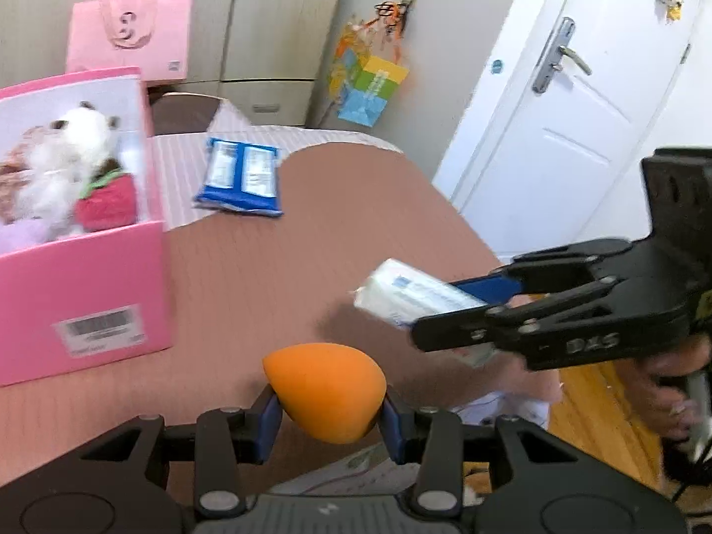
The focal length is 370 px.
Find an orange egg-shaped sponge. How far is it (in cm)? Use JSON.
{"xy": [324, 391], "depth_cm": 13.5}
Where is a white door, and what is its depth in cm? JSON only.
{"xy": [570, 125], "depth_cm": 77.8}
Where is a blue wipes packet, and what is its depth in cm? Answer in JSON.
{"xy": [242, 176], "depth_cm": 35.7}
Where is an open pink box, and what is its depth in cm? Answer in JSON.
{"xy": [47, 309], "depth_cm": 15.3}
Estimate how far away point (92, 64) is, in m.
0.613
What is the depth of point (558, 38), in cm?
53.9
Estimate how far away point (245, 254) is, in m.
0.309
